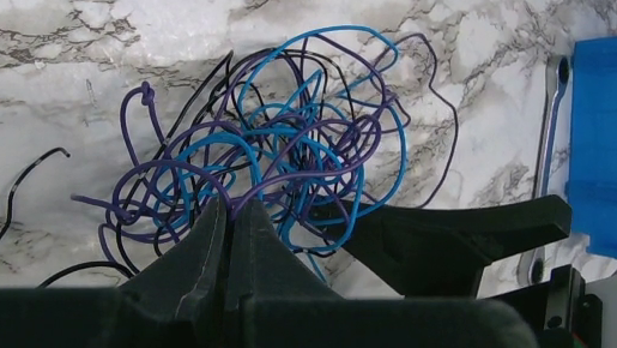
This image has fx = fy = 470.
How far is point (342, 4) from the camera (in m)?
0.275
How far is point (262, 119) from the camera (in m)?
0.244
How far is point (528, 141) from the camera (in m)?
0.445
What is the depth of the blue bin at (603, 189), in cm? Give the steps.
Physical size ≈ 22.3 cm
Edge pixels: (603, 39), (603, 255)
Apparent size = 255 − 39 = 216 px
Distance = focal length × physical size / apparent size = 470 × 22.3 / 216 = 48.5 cm
